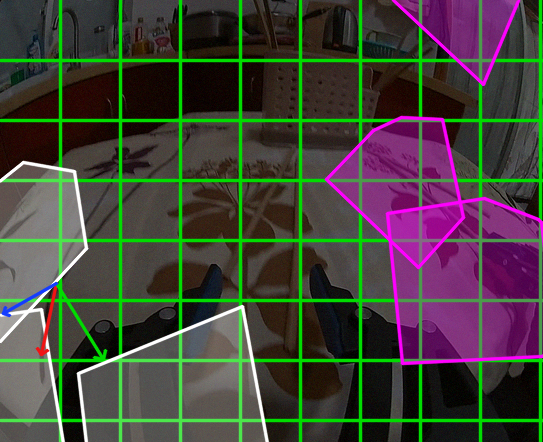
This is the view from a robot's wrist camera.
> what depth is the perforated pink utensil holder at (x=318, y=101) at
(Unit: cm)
29.0
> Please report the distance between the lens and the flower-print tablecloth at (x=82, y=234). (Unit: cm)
16.5
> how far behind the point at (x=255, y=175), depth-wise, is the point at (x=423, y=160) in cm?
10.5
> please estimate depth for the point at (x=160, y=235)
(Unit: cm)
17.6
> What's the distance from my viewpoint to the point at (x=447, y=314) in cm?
12.7
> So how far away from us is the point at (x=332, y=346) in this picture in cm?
7.2
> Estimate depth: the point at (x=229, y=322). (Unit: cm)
12.6
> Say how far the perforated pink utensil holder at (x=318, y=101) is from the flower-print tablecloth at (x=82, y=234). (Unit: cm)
33.6
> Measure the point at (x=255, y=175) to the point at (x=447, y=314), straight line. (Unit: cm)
24.1
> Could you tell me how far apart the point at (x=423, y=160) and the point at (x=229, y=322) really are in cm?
44.2
